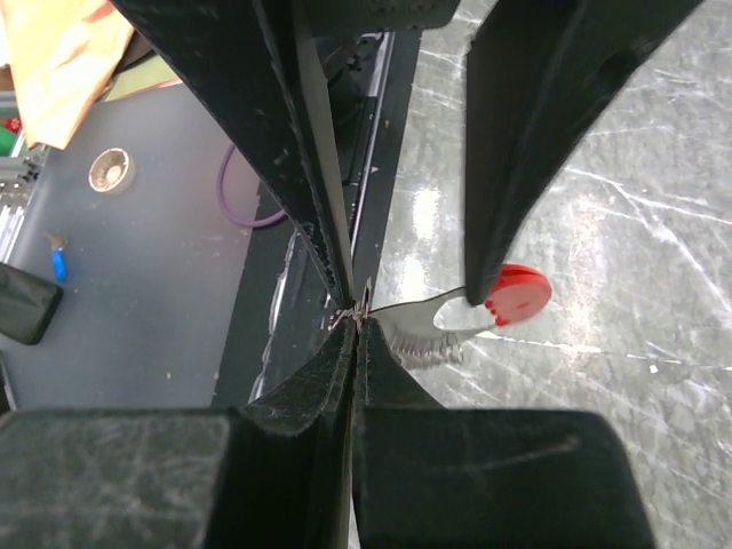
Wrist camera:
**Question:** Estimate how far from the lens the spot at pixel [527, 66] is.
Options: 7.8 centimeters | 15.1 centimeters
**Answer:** 7.8 centimeters

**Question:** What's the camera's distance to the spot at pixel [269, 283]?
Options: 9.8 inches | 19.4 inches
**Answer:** 19.4 inches

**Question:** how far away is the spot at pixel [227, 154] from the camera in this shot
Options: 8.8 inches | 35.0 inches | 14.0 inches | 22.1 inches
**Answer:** 22.1 inches

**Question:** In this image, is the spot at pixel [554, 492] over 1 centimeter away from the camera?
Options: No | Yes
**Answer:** Yes

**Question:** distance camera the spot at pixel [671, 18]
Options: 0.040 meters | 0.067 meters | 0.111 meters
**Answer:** 0.067 meters

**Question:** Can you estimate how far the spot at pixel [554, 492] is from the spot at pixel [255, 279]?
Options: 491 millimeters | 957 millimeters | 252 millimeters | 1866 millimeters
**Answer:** 491 millimeters

